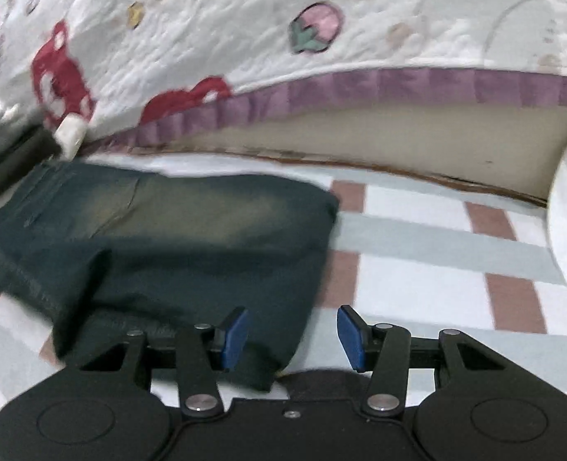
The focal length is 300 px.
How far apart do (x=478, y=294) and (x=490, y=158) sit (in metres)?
0.218

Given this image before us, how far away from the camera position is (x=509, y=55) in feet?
0.777

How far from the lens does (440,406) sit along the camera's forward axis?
0.162 feet

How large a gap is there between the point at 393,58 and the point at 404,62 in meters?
0.013

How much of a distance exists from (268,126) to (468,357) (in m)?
0.402

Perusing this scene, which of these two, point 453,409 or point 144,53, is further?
point 144,53

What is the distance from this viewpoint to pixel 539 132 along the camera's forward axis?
28.8 centimetres

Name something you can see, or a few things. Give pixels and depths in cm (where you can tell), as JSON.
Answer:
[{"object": "folded jeans", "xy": [161, 239]}, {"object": "bear-print quilt", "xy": [251, 32], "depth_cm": 33.5}]

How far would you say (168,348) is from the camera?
3.34 inches

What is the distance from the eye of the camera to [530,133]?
29.5 cm

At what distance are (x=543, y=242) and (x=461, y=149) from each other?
0.169 metres

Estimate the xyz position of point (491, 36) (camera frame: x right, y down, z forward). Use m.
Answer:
(0.235, -0.227, 0.237)

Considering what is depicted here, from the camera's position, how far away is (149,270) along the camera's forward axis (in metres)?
0.241

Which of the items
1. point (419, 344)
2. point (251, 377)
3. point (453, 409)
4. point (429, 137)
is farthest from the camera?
point (429, 137)

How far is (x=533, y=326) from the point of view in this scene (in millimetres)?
209

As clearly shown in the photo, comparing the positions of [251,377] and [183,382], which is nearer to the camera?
[183,382]

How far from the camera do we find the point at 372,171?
407 mm

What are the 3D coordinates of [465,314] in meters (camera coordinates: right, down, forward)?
(0.163, 0.074, 0.231)
